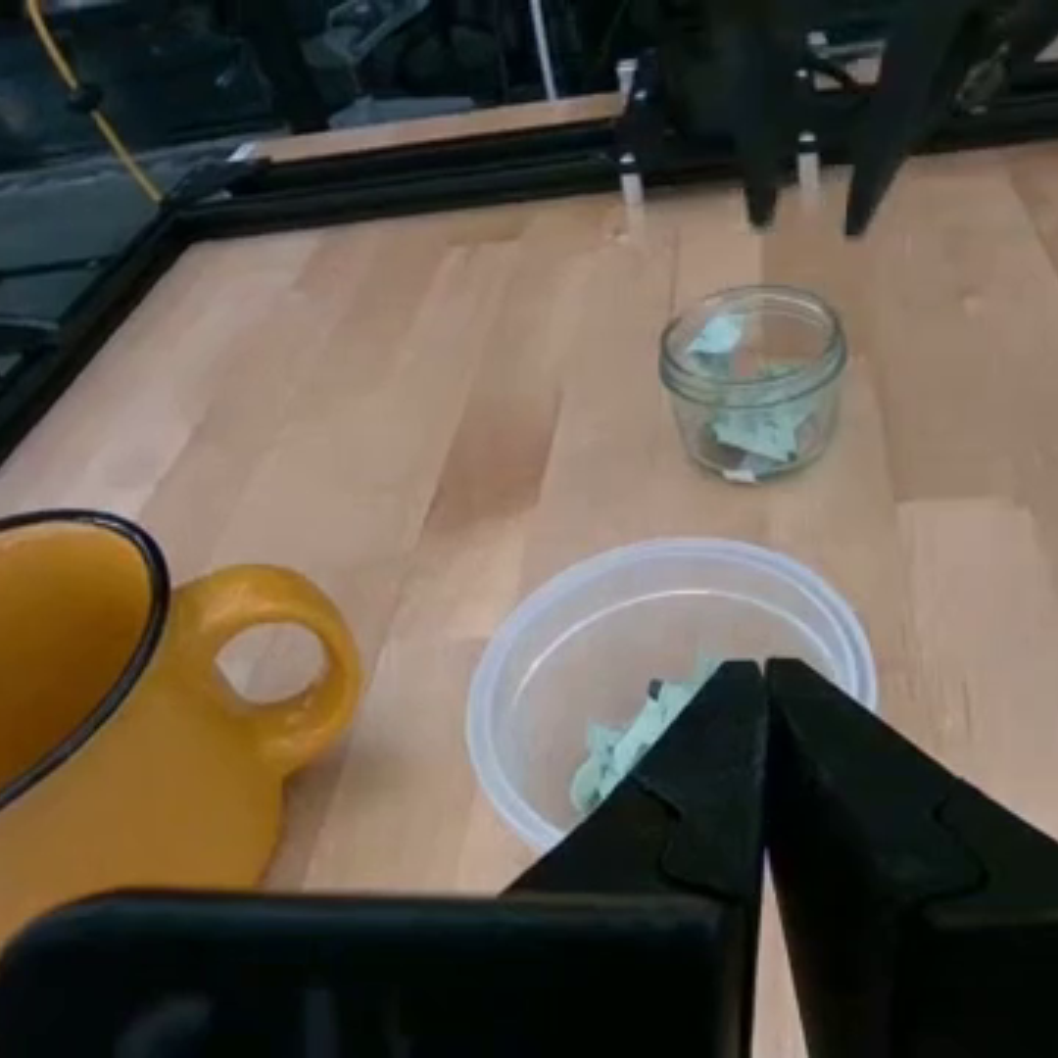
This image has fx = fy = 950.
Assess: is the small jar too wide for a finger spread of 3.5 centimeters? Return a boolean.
True
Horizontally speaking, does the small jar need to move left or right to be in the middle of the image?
Left.
